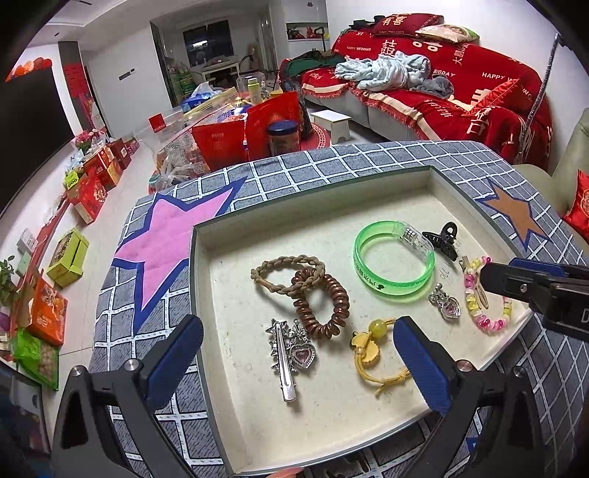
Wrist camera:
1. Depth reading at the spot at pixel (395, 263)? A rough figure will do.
I'd estimate 19 cm.
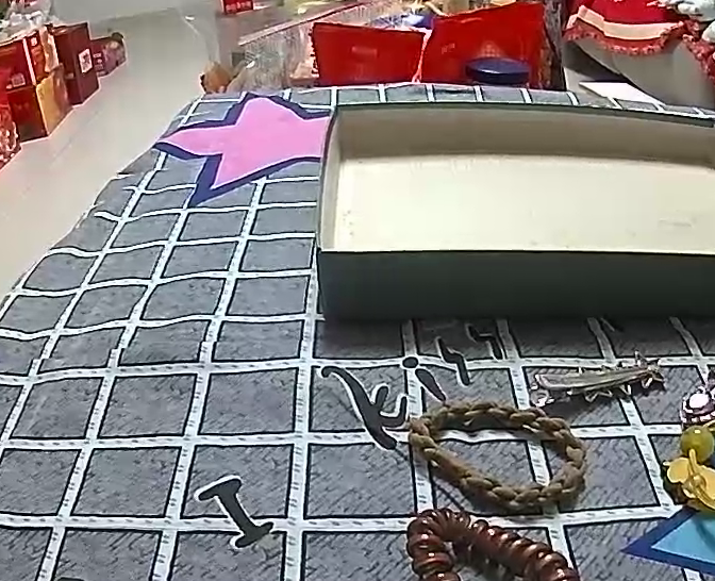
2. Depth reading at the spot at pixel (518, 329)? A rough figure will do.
I'd estimate 28 cm.
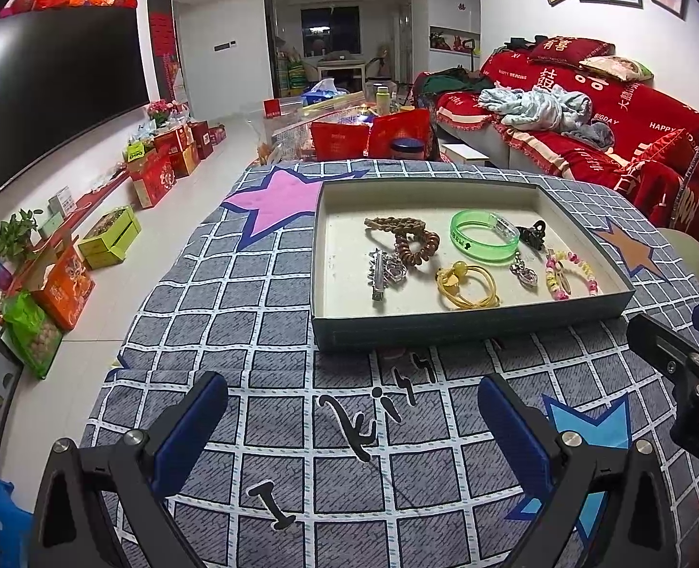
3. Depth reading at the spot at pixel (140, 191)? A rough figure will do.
I'd estimate 165 cm.
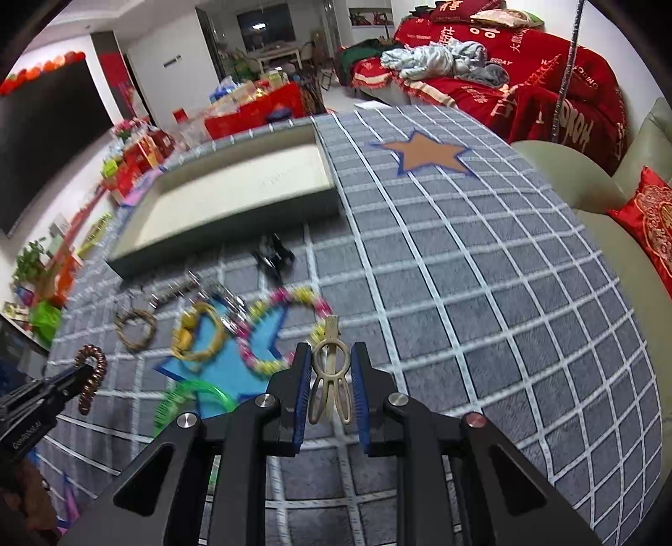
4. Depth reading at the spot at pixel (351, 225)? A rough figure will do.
I'd estimate 23 cm.
